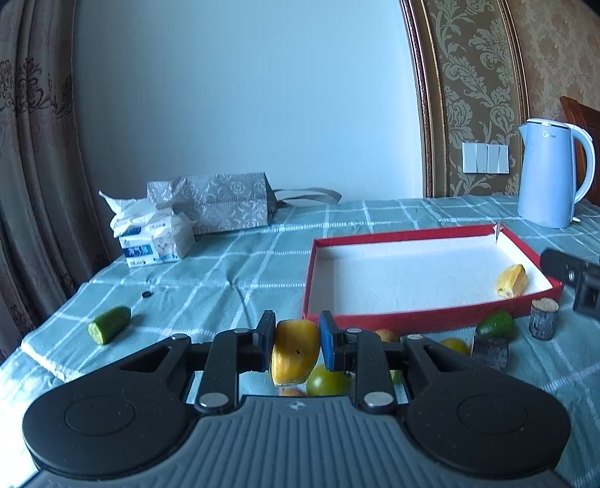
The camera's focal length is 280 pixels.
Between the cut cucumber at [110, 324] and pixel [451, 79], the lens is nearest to the cut cucumber at [110, 324].
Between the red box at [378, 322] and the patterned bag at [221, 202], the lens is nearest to the red box.
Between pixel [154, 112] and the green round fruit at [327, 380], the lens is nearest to the green round fruit at [327, 380].
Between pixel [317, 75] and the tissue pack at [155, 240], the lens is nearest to the tissue pack at [155, 240].
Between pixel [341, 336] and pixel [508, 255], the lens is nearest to pixel [341, 336].
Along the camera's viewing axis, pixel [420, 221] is 20.7 inches out.
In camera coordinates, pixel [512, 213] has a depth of 20.2 inches.
